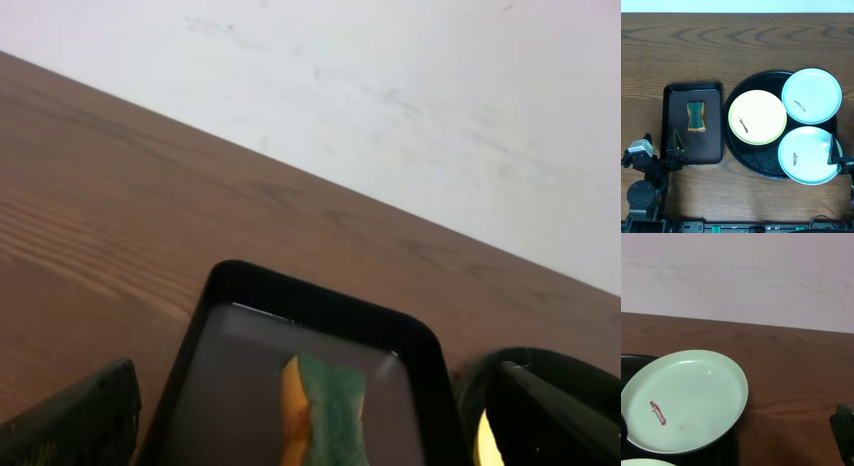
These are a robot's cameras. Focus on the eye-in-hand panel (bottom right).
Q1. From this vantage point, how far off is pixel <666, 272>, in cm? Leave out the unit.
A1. 56

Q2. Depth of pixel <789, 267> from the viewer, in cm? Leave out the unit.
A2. 56

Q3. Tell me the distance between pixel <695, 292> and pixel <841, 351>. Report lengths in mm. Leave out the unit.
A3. 422

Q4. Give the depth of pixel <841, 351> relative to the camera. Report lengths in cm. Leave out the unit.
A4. 55

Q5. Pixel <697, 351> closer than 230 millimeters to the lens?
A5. Nope.

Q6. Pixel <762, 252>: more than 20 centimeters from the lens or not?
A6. Yep.

